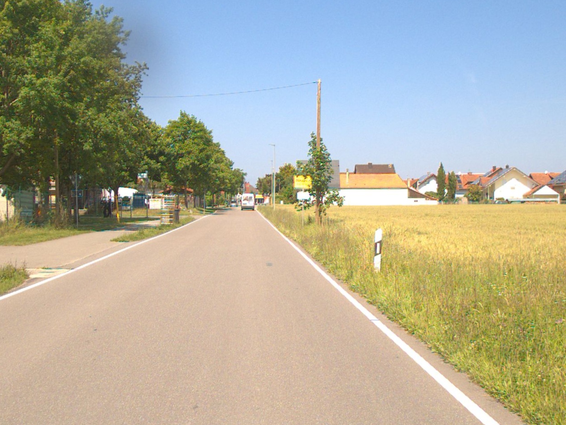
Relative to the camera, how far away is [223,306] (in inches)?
426

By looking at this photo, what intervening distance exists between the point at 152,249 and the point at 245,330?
48.6 feet

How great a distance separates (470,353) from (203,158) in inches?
2879

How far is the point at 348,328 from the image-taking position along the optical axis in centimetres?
912

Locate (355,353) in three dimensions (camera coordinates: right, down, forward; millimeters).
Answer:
(749, 1391, 7578)

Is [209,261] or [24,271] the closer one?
[24,271]

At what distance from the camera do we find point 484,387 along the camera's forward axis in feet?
20.5

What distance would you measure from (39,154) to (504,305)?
36.6 metres

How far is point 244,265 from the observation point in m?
17.9

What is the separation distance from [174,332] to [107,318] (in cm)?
144

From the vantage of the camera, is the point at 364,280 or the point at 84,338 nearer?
the point at 84,338

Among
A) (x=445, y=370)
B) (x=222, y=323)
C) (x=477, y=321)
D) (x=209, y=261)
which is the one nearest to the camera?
(x=445, y=370)

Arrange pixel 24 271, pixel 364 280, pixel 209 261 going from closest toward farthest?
pixel 364 280
pixel 24 271
pixel 209 261

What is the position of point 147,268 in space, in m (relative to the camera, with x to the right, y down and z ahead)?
(-3.18, 1.26, 16.97)

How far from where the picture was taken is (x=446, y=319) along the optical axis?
8.91m

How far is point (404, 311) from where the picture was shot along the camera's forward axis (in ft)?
31.5

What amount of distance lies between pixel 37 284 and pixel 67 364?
711 centimetres

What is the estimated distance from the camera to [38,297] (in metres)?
11.8

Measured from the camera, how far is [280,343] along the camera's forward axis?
315 inches

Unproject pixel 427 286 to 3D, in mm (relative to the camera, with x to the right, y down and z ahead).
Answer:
(2107, 1031, 10650)

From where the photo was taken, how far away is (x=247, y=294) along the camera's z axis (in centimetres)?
1256

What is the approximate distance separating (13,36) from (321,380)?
31.9 metres
